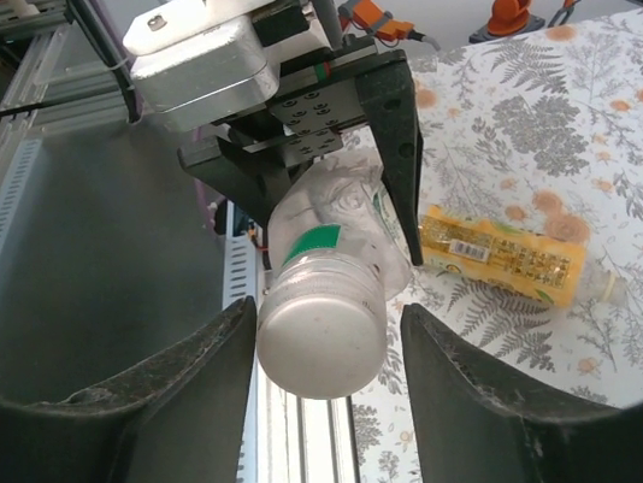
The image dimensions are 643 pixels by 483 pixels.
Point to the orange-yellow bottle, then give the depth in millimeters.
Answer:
(503, 253), 439 millimeters

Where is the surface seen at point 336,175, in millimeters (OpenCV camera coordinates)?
(8, -33, 241)

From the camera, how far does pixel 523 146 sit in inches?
23.10

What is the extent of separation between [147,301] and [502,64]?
588mm

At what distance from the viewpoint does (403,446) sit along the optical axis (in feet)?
1.358

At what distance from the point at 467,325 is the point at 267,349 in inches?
14.52

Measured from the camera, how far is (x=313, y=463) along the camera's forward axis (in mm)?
422

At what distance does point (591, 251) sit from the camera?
1.592ft

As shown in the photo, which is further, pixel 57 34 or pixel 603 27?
pixel 57 34

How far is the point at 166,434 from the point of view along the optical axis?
0.069 meters

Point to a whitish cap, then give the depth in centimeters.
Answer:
[318, 347], 13.7 centimeters

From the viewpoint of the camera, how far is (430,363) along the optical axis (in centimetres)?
9.9

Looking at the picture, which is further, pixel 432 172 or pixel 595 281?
pixel 432 172

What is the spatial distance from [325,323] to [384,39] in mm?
746

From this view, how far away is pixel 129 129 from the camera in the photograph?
2.561ft

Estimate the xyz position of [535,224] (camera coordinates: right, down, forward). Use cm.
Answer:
(23.7, -1.9, 51.8)

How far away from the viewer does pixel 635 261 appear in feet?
1.535

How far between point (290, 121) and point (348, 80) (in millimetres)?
39

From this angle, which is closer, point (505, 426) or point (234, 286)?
point (505, 426)
